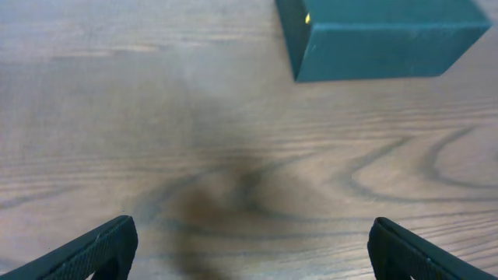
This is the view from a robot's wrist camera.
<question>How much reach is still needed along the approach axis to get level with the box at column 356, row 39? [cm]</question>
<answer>approximately 21.4 cm</answer>
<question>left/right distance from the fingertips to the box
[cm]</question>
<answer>11.2 cm to the right</answer>
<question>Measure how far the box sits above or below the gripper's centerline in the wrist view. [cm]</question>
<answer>5.2 cm up</answer>
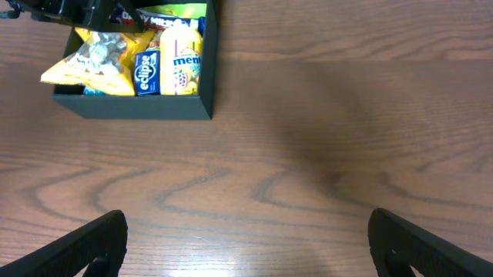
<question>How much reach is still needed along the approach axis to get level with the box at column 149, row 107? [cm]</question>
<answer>approximately 25.5 cm</answer>
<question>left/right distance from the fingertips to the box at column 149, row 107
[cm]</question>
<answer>13.1 cm to the left</answer>
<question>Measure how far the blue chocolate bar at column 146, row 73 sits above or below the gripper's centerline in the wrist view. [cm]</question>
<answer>0.9 cm up</answer>
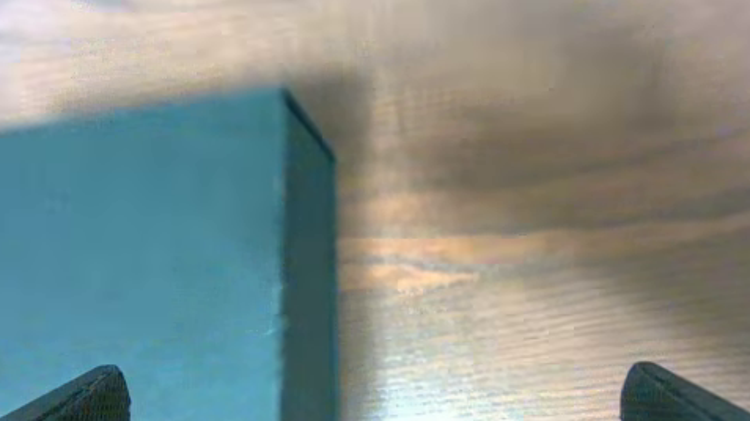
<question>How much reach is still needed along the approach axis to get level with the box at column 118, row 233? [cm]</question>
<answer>approximately 12.3 cm</answer>
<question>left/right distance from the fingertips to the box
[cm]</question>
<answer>10.8 cm to the left</answer>
